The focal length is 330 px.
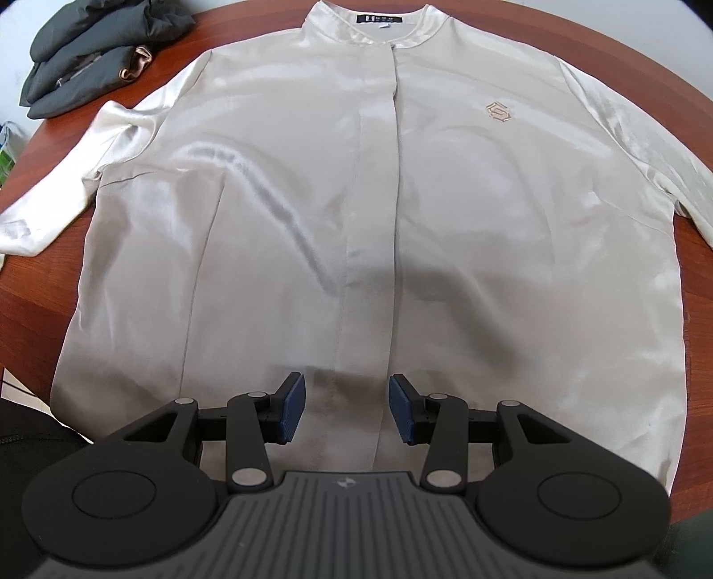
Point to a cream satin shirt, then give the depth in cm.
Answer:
(312, 214), 21.0 cm

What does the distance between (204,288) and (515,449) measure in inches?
7.98

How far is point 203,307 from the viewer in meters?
0.204

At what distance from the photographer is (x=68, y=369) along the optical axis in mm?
199

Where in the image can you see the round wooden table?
(27, 285)

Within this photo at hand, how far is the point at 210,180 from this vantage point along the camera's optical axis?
0.772 feet

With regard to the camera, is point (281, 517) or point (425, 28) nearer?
point (281, 517)

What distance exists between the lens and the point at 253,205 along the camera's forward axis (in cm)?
22.3

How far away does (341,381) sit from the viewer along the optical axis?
0.577 feet

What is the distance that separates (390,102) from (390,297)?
17.2 cm

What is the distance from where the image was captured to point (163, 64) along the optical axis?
36.7cm

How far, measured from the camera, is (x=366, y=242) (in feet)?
0.651

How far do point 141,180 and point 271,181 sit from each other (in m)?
0.129

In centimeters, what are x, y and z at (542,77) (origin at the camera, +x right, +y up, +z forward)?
(21.0, 23.0, 24.5)

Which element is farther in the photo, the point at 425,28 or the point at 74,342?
the point at 425,28

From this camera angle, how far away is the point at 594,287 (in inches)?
6.78

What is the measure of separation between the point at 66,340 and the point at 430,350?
11.37 inches

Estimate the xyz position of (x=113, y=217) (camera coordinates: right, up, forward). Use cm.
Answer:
(-19.8, 6.6, 22.7)

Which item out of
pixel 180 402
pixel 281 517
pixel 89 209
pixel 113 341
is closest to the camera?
pixel 281 517
